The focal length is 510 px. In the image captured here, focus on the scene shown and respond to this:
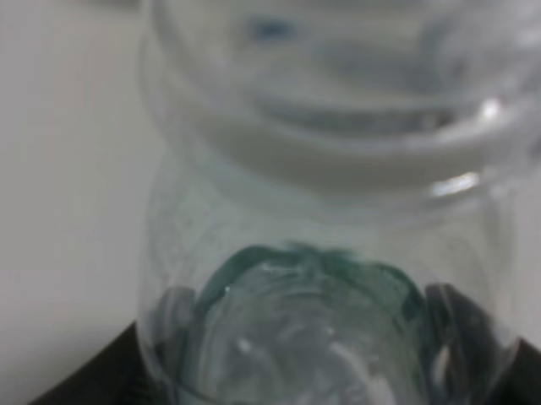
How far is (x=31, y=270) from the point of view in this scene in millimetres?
156

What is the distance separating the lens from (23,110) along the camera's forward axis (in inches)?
7.77

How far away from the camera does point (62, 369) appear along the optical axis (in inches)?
5.47

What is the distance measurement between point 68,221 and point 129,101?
0.205 feet

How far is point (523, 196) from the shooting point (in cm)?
21.1

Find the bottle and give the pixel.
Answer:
(321, 253)

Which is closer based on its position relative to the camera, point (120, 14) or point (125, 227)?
point (125, 227)

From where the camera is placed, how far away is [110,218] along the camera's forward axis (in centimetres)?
17.2

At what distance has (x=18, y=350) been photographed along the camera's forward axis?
14.0 cm

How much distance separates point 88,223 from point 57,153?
0.112 ft

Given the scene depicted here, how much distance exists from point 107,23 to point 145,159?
0.292 feet

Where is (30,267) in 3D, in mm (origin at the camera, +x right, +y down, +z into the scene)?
(-72, 20, 157)

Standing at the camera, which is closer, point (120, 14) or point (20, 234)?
point (20, 234)

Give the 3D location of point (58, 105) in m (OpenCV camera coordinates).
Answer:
(-0.082, -0.036, 0.202)

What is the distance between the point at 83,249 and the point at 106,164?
3.7cm

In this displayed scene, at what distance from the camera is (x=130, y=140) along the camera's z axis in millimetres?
196

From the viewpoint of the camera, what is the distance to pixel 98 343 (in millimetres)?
145
